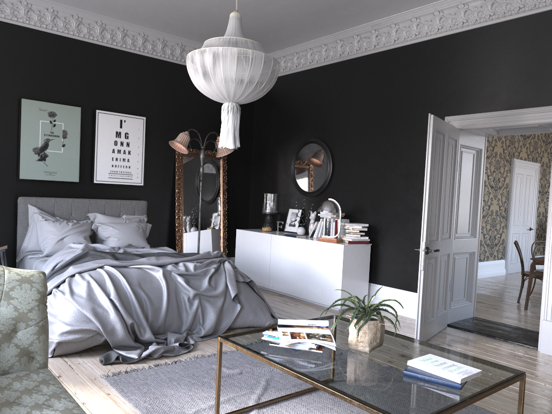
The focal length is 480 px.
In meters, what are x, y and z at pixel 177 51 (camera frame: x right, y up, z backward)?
(-1.58, 2.63, -7.62)

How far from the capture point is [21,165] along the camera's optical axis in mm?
6300

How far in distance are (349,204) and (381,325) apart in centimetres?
420

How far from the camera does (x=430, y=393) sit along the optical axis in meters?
2.29

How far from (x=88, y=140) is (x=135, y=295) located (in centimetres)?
328

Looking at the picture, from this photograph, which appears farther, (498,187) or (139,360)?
(498,187)

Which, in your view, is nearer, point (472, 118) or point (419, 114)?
point (472, 118)

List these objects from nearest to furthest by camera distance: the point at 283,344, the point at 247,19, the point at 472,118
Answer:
the point at 283,344, the point at 472,118, the point at 247,19

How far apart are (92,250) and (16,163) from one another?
7.45 feet

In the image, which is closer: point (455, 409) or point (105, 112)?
point (455, 409)

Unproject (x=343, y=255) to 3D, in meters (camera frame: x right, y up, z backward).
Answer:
(0.87, -0.50, -6.18)

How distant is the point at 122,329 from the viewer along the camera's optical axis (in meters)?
4.22

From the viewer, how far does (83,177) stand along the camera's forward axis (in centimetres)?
687

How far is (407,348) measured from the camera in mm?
2978

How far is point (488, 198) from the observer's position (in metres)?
9.83

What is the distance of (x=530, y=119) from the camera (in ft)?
16.6

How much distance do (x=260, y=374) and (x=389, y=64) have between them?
4.51 meters

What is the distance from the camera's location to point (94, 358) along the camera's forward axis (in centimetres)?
412

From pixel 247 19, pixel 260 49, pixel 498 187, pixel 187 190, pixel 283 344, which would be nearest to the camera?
pixel 283 344

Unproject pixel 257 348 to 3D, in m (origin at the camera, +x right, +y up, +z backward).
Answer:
(-0.11, -0.78, -2.83)

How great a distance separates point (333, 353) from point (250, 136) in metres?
6.40

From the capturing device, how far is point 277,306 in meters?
6.35

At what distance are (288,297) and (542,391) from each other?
367cm
